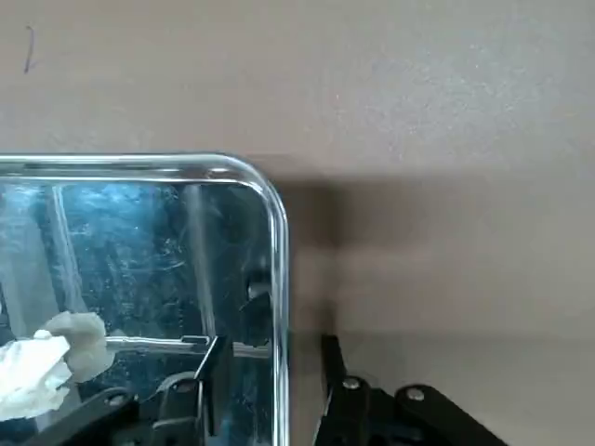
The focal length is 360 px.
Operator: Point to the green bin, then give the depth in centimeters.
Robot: not in frame
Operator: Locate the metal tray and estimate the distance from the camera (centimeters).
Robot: 280,251, 14.9 cm
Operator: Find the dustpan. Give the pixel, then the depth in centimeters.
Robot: not visible
